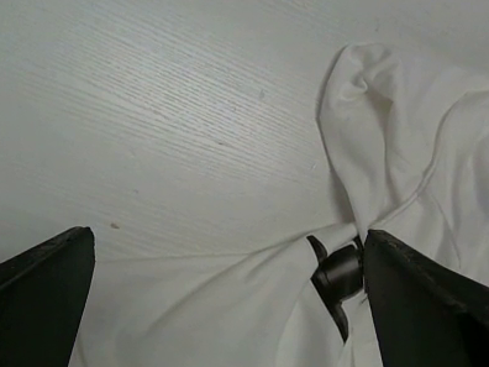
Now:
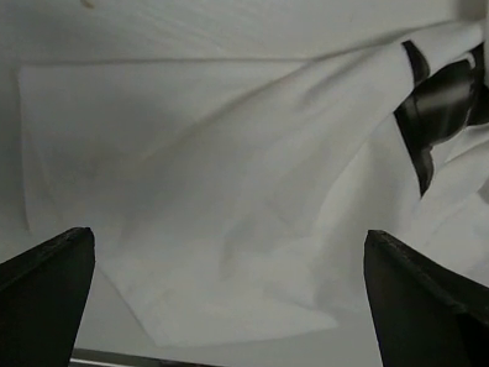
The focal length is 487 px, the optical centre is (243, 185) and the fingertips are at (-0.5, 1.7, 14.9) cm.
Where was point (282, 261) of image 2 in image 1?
out of view
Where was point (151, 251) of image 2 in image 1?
out of view
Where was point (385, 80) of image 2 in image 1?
[299, 260]
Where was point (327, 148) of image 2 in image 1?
[271, 309]
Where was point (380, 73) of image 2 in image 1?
[295, 256]
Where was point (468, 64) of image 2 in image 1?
[353, 247]
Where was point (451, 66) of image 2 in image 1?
[342, 249]
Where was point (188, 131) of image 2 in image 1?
[176, 303]
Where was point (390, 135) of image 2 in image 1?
[312, 298]
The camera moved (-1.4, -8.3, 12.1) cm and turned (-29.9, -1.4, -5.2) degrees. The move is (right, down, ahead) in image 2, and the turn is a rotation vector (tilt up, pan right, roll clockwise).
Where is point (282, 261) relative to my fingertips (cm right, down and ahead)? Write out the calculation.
In image 1: out of view, so can't triangulate
Depth ≈ 31.0 cm
Right of the camera = (x - centre x) × depth / focal length = (282 - 243) × 31.0 / 487 = 2.5 cm
Down from the camera = (y - centre y) × depth / focal length = (261 - 185) × 31.0 / 487 = 4.8 cm
Offset = (right, down, depth) - fingertips = (2.5, 4.8, 31.0) - (-0.5, 1.7, 14.9) = (3.0, 3.1, 16.1) cm
If I closed now, would that point be between the fingertips? no
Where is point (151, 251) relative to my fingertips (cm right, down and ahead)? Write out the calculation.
In image 1: out of view, so can't triangulate
Depth ≈ 28.0 cm
Right of the camera = (x - centre x) × depth / focal length = (151 - 243) × 28.0 / 487 = -5.3 cm
Down from the camera = (y - centre y) × depth / focal length = (251 - 185) × 28.0 / 487 = 3.8 cm
Offset = (right, down, depth) - fingertips = (-5.3, 3.8, 28.0) - (-0.5, 1.7, 14.9) = (-4.8, 2.1, 13.1) cm
If I closed now, would that point be between the fingertips? no
